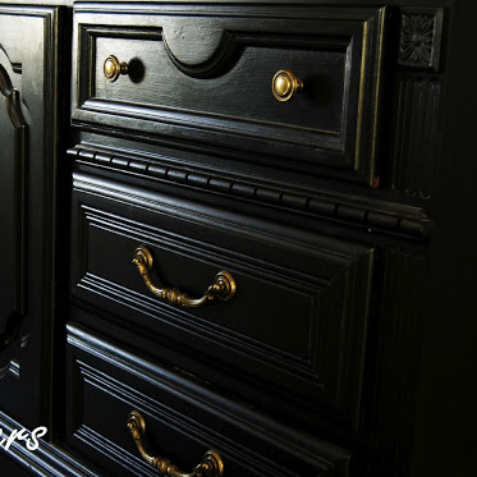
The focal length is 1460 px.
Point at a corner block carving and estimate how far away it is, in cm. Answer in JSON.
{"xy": [421, 37], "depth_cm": 144.9}
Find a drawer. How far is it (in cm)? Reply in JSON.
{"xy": [235, 81], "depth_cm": 164.1}
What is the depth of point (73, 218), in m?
1.925
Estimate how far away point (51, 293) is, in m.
1.980
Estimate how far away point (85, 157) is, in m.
1.888
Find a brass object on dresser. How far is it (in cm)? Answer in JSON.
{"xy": [175, 294], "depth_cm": 173.3}
